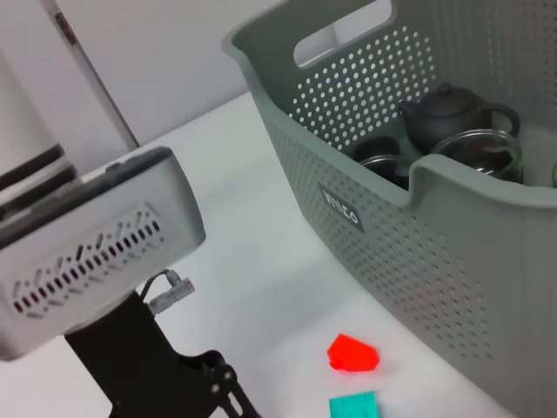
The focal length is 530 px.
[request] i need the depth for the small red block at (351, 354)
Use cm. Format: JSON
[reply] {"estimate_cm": 38.0}
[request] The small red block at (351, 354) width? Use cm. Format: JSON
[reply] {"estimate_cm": 2.2}
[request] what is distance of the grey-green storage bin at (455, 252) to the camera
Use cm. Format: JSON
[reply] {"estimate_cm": 26.0}
